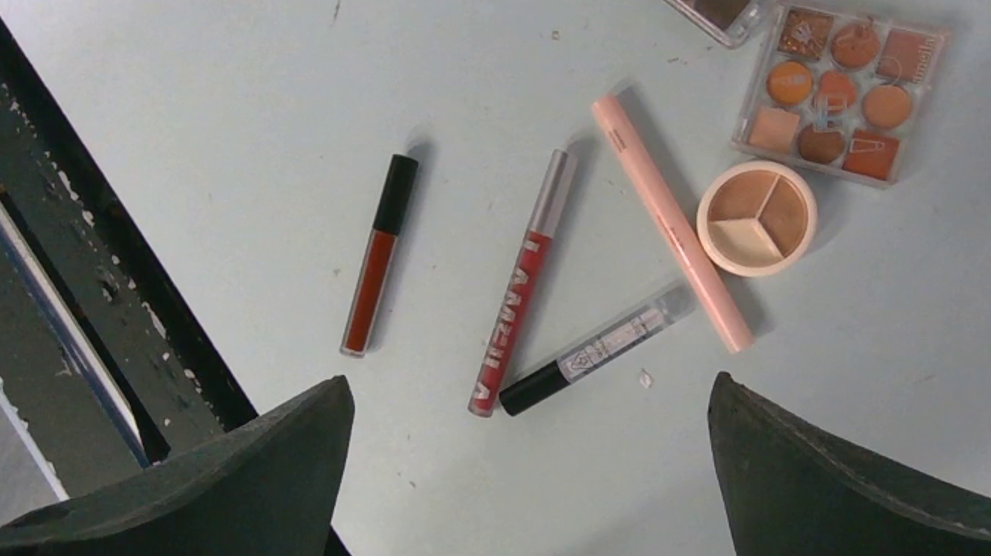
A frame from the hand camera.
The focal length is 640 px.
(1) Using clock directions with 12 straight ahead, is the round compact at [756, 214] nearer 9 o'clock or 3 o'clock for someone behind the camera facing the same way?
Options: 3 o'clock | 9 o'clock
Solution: 3 o'clock
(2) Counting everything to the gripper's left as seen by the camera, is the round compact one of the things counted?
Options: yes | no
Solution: no
